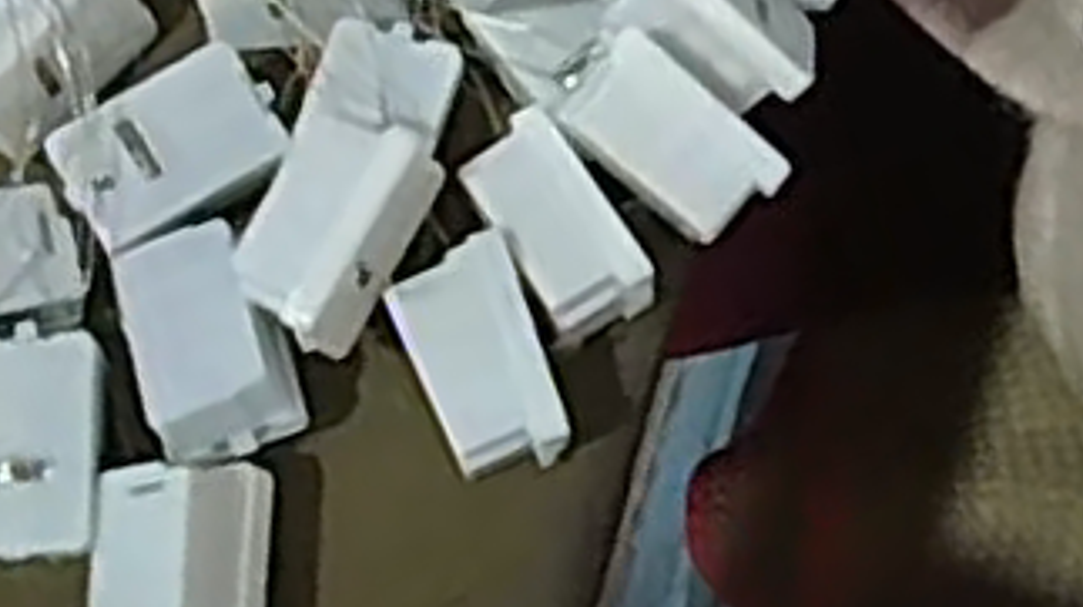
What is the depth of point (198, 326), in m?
0.229
